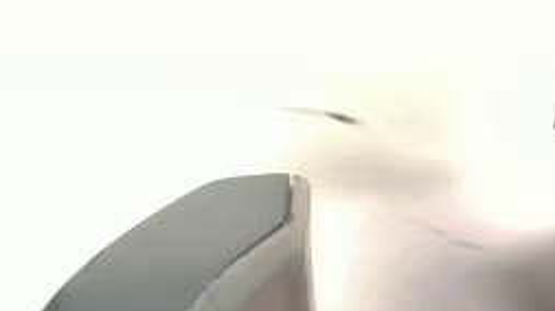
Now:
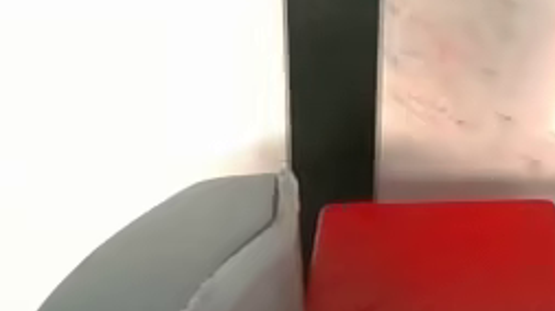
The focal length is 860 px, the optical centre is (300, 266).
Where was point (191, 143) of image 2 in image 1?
out of view
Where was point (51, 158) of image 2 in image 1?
out of view
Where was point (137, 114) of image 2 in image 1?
out of view
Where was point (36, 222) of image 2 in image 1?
out of view
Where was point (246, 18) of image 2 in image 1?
out of view
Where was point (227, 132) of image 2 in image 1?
out of view
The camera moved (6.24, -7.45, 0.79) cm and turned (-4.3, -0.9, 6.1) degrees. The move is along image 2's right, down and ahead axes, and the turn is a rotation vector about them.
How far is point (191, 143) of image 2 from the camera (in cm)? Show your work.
Same point in image 1: out of view, so can't triangulate
Depth by eye ≈ 17.7 cm
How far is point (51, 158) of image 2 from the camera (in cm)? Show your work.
Same point in image 1: out of view, so can't triangulate
Depth by eye ≈ 18.4 cm
